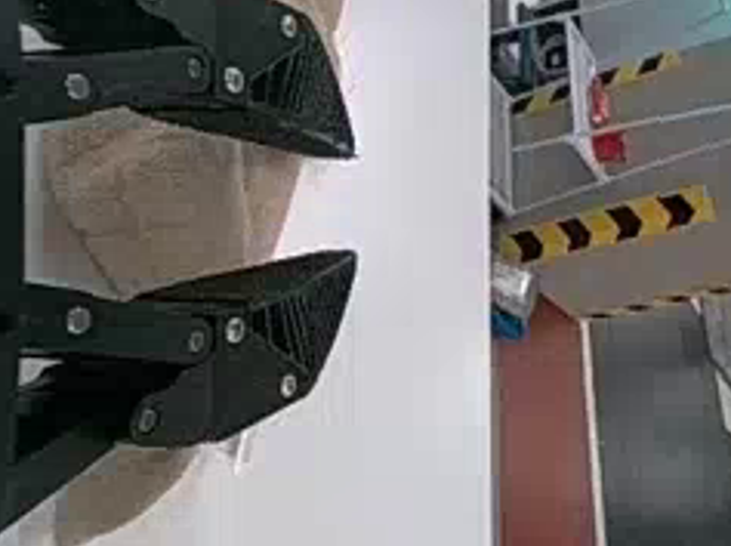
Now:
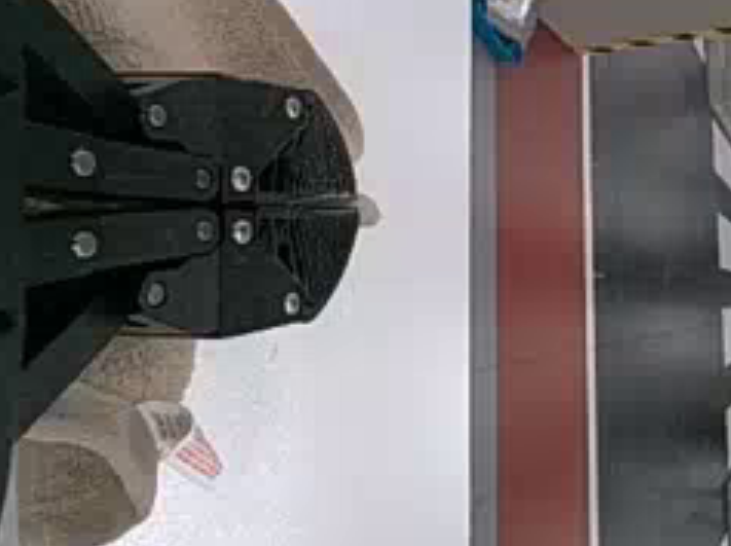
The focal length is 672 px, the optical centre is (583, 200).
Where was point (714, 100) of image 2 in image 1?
[715, 350]
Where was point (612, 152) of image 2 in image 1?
[617, 417]
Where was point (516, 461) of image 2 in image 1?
out of view
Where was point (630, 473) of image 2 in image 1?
out of view
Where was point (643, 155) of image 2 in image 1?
[649, 417]
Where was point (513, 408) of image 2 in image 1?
out of view
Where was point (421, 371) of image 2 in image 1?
out of view
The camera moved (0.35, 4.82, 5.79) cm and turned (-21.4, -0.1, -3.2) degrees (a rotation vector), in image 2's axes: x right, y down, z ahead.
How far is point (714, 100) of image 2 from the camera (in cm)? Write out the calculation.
In image 1: (715, 350)
Lens distortion: small
With the camera's turn undone = (715, 350) rotated by (21.4, 0.1, 3.2) degrees = (713, 103)
Parallax in y = 103 - 100 = 3 px, too small to triangulate
Estimated depth ~ 672.1 cm
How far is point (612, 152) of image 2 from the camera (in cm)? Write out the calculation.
In image 1: (617, 417)
Lens distortion: small
With the camera's turn undone = (617, 417) rotated by (21.4, 0.1, 3.2) degrees = (612, 160)
Parallax in y = 160 - 152 = 8 px, too small to triangulate
Estimated depth ~ 351.8 cm
